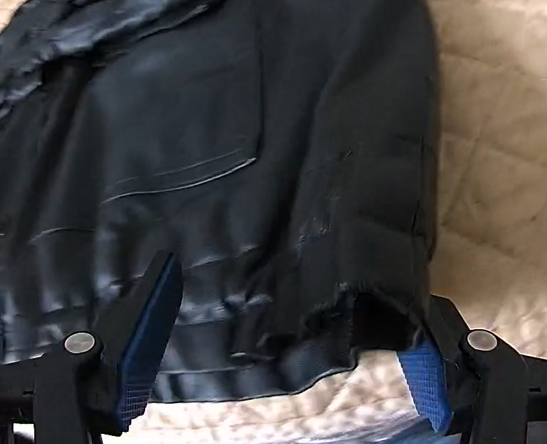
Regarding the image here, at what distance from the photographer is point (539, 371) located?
67 millimetres

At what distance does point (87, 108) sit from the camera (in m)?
0.215

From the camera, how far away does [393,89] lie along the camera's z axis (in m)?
0.110

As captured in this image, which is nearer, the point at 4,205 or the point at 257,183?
the point at 257,183

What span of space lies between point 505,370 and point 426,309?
0.91 inches

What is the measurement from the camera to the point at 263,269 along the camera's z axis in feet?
0.390

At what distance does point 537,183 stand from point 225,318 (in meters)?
0.099

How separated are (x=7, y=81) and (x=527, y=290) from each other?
0.384 metres

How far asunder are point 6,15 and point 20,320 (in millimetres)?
558

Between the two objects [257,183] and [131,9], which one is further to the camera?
[131,9]

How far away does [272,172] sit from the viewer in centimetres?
13.0

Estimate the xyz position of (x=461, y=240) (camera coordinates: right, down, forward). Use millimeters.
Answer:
(54, 7, 111)

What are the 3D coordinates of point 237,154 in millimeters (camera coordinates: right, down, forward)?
(-12, -23, 140)

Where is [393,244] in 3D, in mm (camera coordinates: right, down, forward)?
(26, 5, 89)

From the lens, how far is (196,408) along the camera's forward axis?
0.130 m

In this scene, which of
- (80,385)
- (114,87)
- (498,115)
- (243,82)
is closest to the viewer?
(80,385)

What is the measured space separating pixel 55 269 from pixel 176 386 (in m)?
0.081

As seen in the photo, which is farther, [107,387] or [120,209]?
[120,209]

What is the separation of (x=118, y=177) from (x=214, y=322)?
85mm

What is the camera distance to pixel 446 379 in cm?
7.0

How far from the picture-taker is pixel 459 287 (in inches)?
4.24

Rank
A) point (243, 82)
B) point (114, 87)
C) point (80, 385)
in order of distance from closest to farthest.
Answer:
1. point (80, 385)
2. point (243, 82)
3. point (114, 87)

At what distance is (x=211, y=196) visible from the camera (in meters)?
0.138
